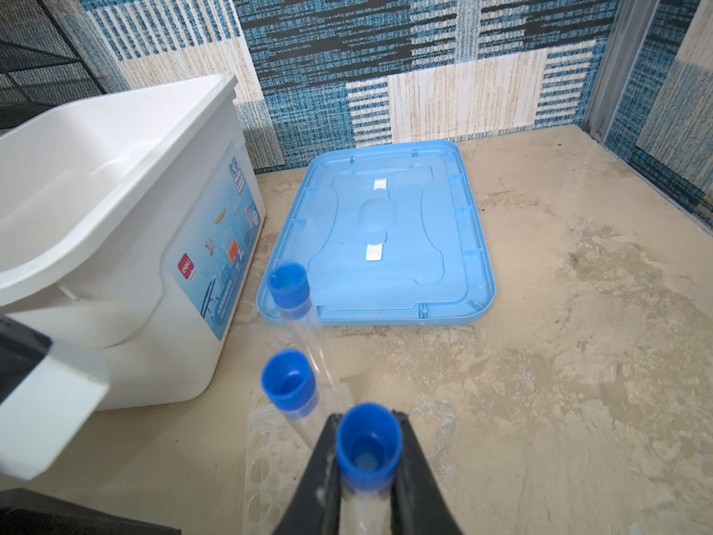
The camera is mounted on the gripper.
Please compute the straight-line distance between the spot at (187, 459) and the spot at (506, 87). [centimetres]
Approximately 62.7 centimetres.
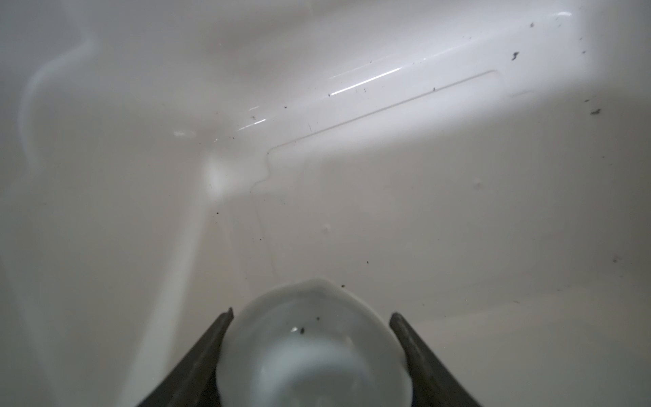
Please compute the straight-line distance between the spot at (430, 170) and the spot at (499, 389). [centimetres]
Approximately 17.4 centimetres.
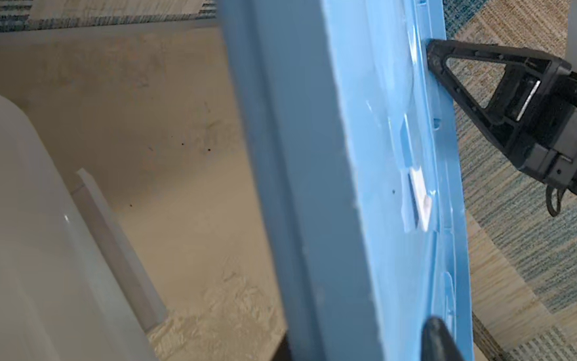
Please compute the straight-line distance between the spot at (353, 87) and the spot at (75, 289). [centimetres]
Approximately 24.5 centimetres.
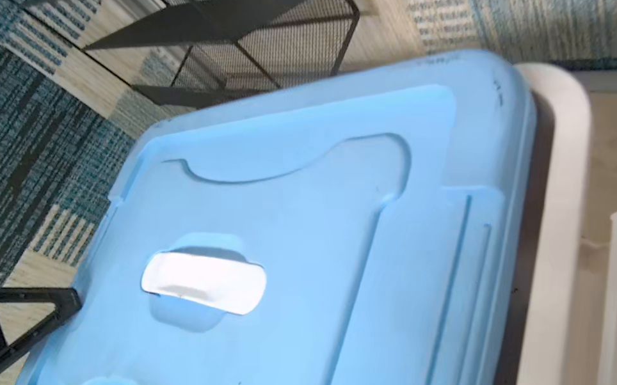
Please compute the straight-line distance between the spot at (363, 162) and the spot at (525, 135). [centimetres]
Approximately 7.1 centimetres.
